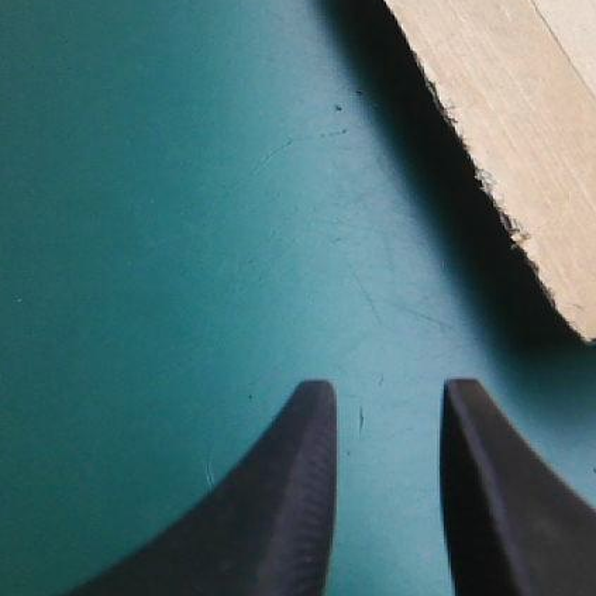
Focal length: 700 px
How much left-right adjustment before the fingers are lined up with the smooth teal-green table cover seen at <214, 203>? That's 7.2cm to the left.
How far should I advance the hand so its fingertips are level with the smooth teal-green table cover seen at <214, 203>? Estimated 17.3cm.
